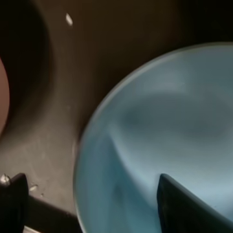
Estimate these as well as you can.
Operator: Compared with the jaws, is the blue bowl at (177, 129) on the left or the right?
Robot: right
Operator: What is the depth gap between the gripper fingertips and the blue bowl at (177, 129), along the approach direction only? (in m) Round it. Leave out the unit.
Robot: 0.04
